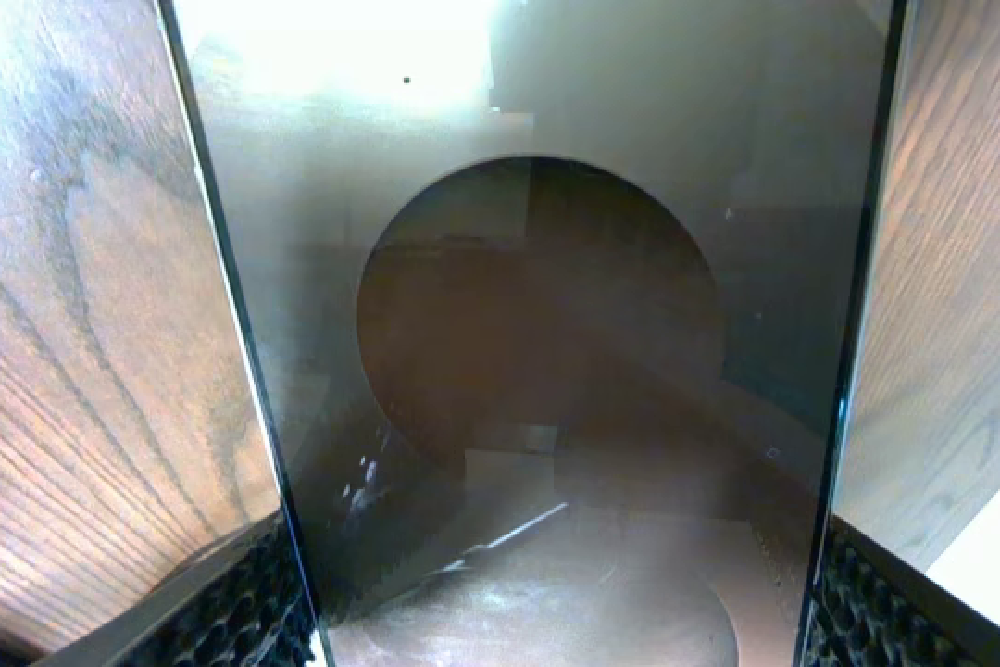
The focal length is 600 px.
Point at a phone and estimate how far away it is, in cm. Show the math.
Pixel: (541, 191)
Opposite edges: (241, 333), (858, 333)
Apparent span = 858 - 241 = 617 px
Real span: about 7.9 cm
Depth = focal length * real span / apparent span = 600 * 7.9 / 617 = 7.7 cm
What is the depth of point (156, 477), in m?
0.251
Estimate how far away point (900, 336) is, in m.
0.347
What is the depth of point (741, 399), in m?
0.079
